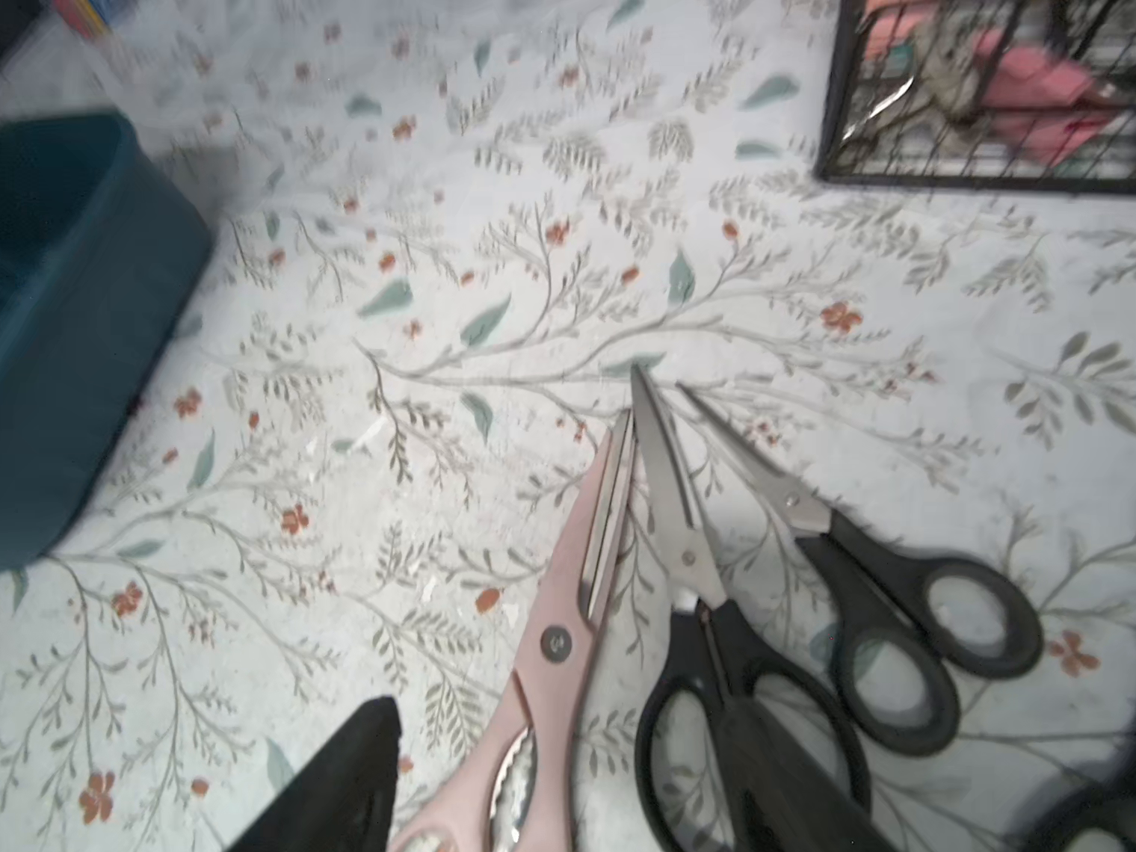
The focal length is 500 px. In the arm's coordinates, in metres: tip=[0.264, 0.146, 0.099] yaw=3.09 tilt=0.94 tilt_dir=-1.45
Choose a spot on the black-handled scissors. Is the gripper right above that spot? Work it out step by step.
Black-handled scissors: pixel (880, 584)
Where the gripper would land: (629, 717)
Offset right in the picture: about 0.087 m
Offset up in the picture: about 0.039 m
Picture right, in the arm's axes = (cos(yaw), sin(yaw)) = (cos(3.09), sin(3.09)) = (-0.999, 0.052)
Picture up, in the arm's axes = (-sin(yaw), cos(yaw)) = (-0.052, -0.999)
Move = offset right * picture right + offset up * picture up = 0.087 * (-0.999, 0.052) + 0.039 * (-0.052, -0.999) = (-0.089, -0.034) m
Goal = tip + move = (0.264, 0.146) + (-0.089, -0.034) = (0.175, 0.112) m
Length of the move = sqrt((-0.089)^2 + (-0.034)^2) = 0.095 m
Lined up (within 0.02 m)? 0.095 >= 0.02, so no
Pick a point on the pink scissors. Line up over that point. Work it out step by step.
Pink scissors: pixel (541, 699)
Where the gripper would land: (629, 717)
Offset right in the picture: about -0.030 m
Offset up in the picture: about 0.005 m
Picture right, in the arm's axes = (cos(yaw), sin(yaw)) = (cos(3.09), sin(3.09)) = (-0.999, 0.052)
Picture up, in the arm's axes = (-sin(yaw), cos(yaw)) = (-0.052, -0.999)
Move = offset right * picture right + offset up * picture up = -0.030 * (-0.999, 0.052) + 0.005 * (-0.052, -0.999) = (0.030, -0.007) m
Goal = tip + move = (0.264, 0.146) + (0.030, -0.007) = (0.294, 0.139) m
Length of the move = sqrt(0.030^2 + (-0.007)^2) = 0.031 m
Lined up already (within 0.02 m)? 0.031 >= 0.02, so no
